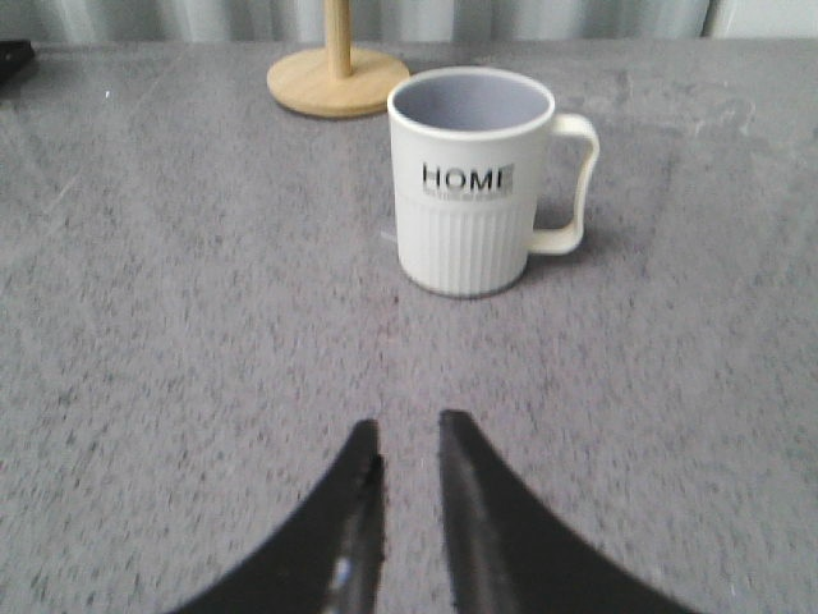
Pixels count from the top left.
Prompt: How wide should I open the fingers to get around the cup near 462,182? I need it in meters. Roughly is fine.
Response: around 0.10 meters

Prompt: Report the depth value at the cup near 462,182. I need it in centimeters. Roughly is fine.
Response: around 28 centimeters

